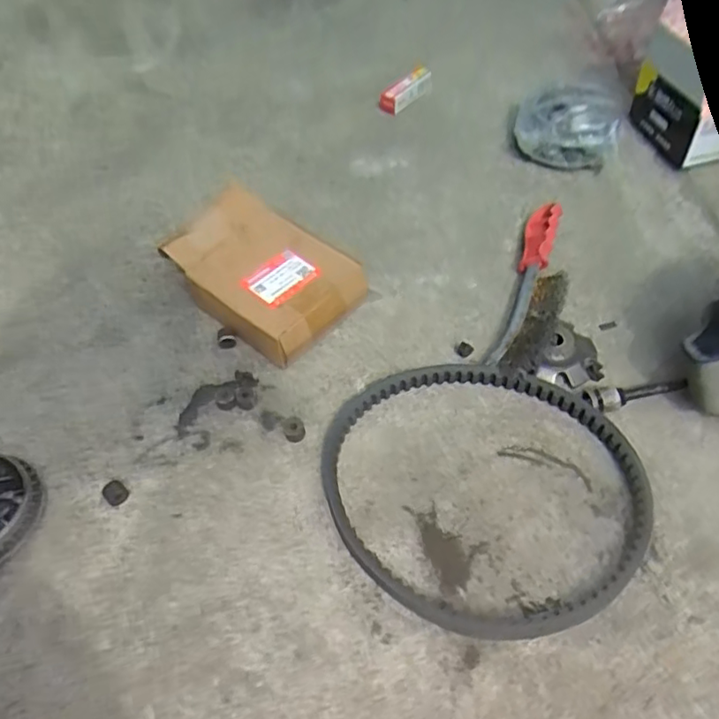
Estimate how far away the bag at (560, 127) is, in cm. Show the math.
Endpoints: (512, 127), (619, 127)
Actual size ~ 12.8 cm
Size in the image = 619 - 512 = 107 px
Focal length ~ 640 px
Depth = focal length * actual size / size in the image = 640 * 12.8 / 107 = 76.6 cm
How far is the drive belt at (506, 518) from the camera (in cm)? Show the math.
Endpoints: (325, 500), (654, 502)
Actual size ~ 26.4 cm
Size in the image = sqrt((654 - 325)**2 + (502 - 500)**2) = 329 px
Depth = focal length * actual size / size in the image = 640 * 26.4 / 329 = 51.4 cm
